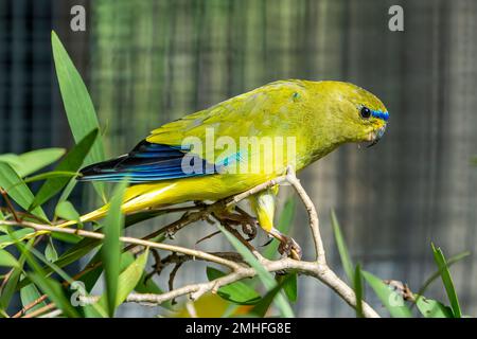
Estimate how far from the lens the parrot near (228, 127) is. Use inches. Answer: Estimated at 26.2 in.
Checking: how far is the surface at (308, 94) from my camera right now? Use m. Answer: The surface at (308, 94) sits about 0.714 m away.
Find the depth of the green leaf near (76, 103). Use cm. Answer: I'd estimate 55.5 cm.
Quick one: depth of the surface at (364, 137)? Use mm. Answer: The depth is 724 mm.
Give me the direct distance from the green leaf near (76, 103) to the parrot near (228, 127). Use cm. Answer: Around 13.2 cm, point to point.
